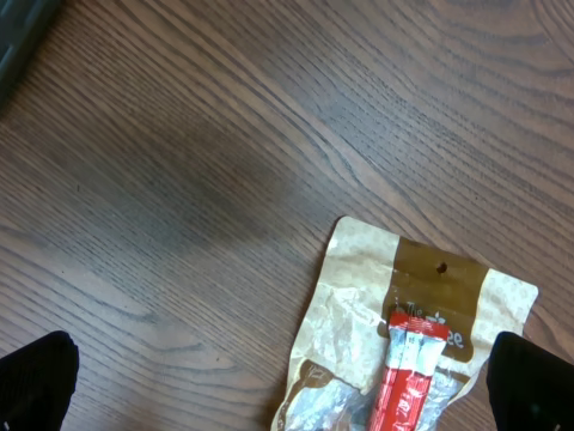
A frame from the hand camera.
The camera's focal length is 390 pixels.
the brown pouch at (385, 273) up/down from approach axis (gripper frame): Down 2.8 in.
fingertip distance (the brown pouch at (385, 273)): 6.7 in.
